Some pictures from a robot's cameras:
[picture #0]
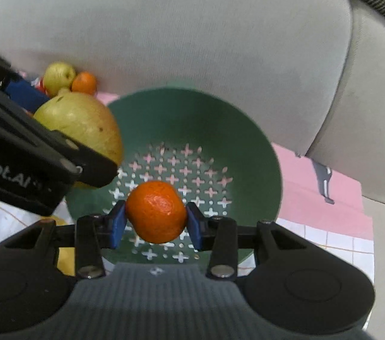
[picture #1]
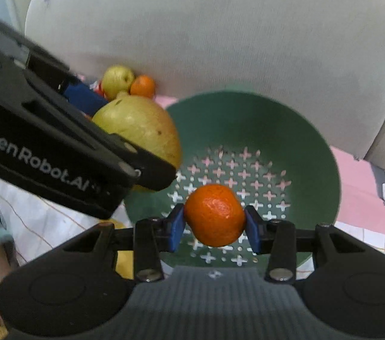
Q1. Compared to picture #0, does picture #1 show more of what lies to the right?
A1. no

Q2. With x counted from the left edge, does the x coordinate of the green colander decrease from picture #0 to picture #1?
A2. no

